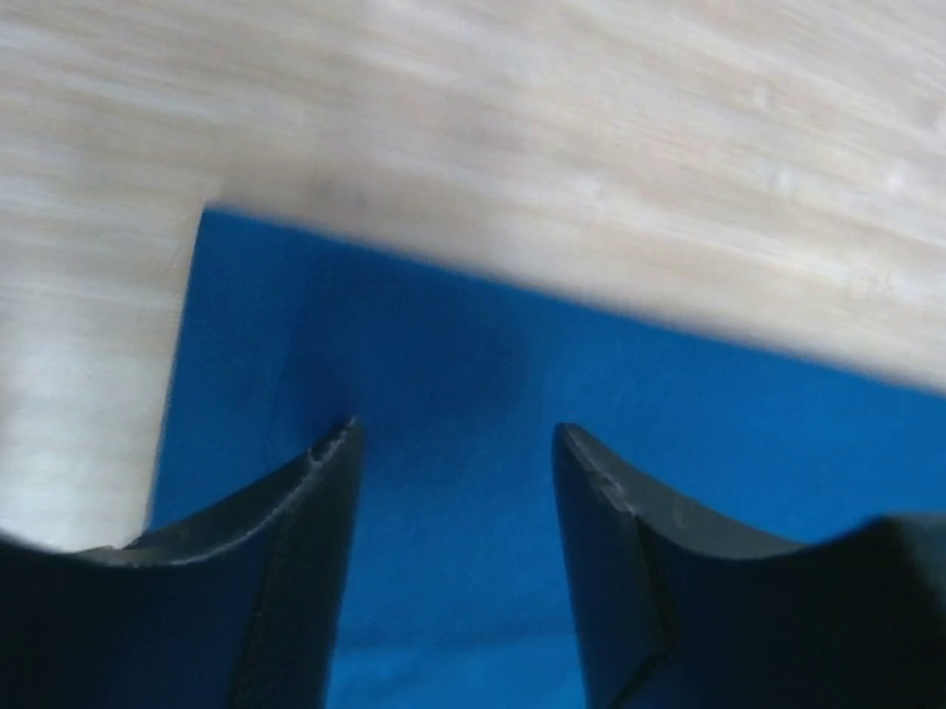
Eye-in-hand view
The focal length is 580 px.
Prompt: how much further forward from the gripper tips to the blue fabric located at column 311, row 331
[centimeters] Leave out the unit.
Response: 1.9

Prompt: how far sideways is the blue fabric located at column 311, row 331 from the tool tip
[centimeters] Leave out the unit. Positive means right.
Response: -3.8

